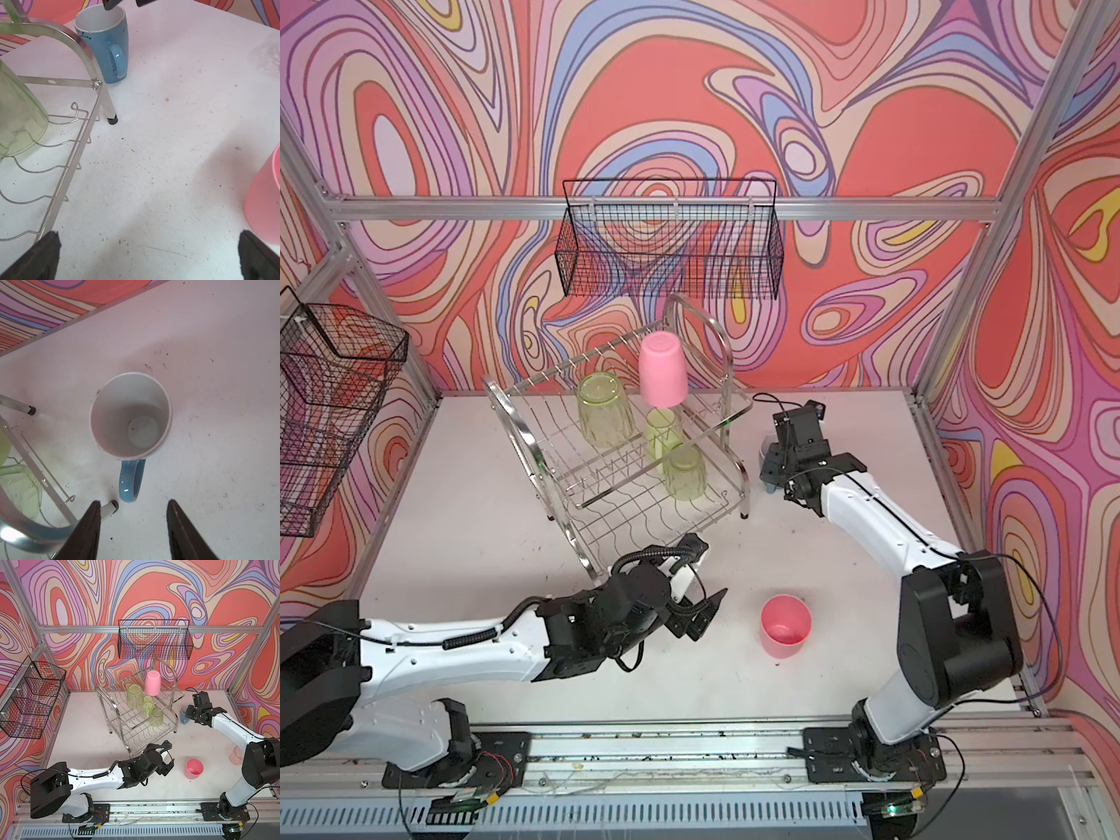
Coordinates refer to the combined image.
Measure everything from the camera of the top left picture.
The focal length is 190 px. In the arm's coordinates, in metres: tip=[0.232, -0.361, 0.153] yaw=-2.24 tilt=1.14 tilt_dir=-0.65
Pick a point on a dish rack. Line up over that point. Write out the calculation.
Dish rack: pixel (37, 25)
Where the gripper would land: (153, 274)
Error right in the image ≈ -0.113 m
Error up in the image ≈ 0.193 m
Image right, in the arm's axes = (cos(yaw), sin(yaw)) = (cos(-2.24), sin(-2.24)) = (-0.620, -0.784)
Image up, in the arm's axes = (-sin(yaw), cos(yaw)) = (0.784, -0.620)
Move = error right × image right + error up × image up = -0.113 × (-0.620, -0.784) + 0.193 × (0.784, -0.620) = (0.221, -0.031) m
New position = tip + move = (0.232, -0.361) + (0.221, -0.031) = (0.453, -0.392) m
Distance to move = √(0.221² + (-0.031)²) = 0.223 m
Already lined up (within 0.02 m)? 0.223 ≥ 0.02, so no
